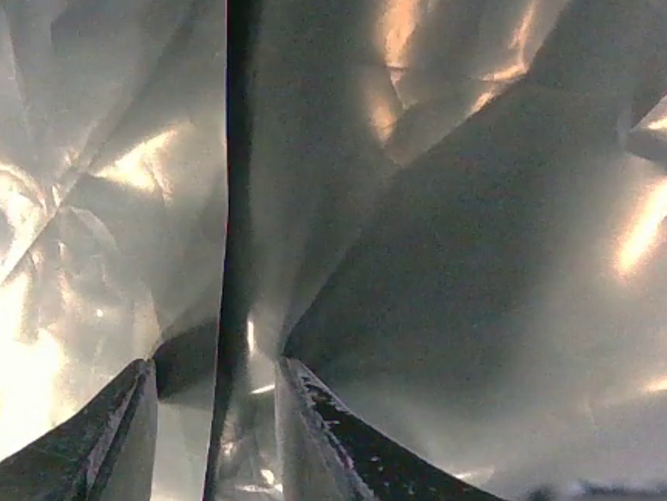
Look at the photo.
- Looking at this photo, what's the depth of the point at <17, 98>?
- 139 mm
- the depth at the point at <422, 311>?
- 146 mm
- How far back from the lens is the point at <414, 331>?
- 148 mm
- How far would I have to move to get from the point at <422, 311> to the point at <414, 331> in a straight line?
- 5 mm
- Report the depth value at the point at <263, 262>.
- 147 mm
